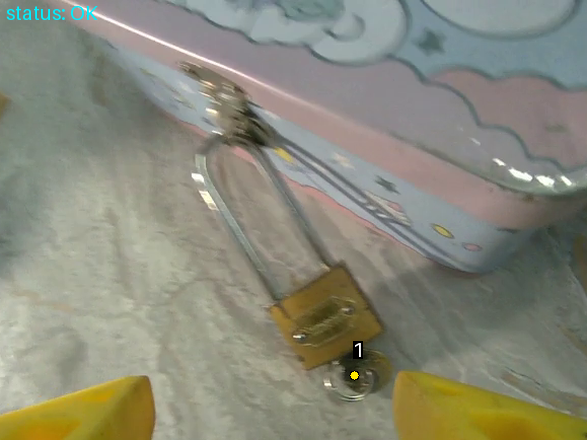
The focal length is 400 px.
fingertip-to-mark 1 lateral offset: Right by 0.03 m.
